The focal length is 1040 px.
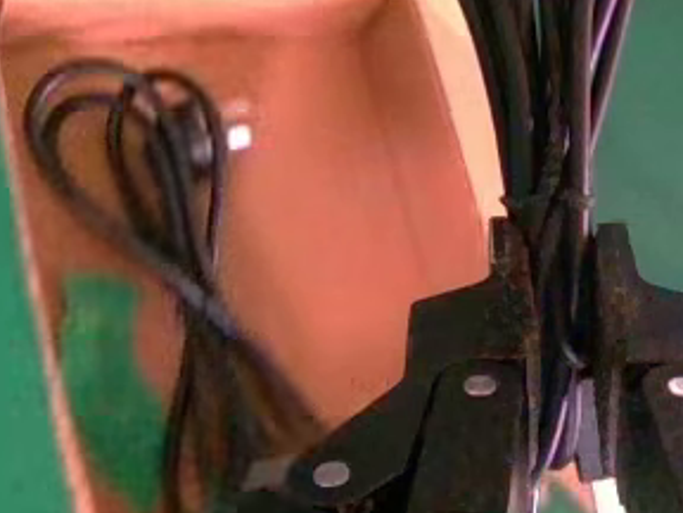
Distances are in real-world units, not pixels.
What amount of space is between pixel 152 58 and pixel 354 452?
0.388 metres

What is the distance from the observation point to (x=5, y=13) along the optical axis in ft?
1.393

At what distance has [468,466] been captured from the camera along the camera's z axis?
0.331 feet

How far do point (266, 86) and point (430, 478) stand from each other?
1.333 ft

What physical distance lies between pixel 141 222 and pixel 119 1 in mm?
91

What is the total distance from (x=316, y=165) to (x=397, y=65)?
0.201ft

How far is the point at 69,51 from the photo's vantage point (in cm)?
45.5

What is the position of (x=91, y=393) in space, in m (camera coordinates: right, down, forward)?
(-0.095, 0.053, 0.418)

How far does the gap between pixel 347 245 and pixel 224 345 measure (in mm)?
77

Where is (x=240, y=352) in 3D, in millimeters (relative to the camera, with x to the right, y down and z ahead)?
(-40, 40, 444)

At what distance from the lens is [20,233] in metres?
0.405

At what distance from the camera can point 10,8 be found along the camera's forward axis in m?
0.421

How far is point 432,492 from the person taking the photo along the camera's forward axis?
0.318 ft

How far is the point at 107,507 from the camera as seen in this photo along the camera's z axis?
1.339ft

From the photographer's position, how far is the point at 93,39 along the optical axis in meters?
0.458

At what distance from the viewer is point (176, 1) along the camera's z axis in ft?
1.481

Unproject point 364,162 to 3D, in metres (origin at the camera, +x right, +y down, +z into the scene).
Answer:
(0.012, -0.045, 0.499)

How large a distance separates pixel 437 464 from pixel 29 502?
330mm
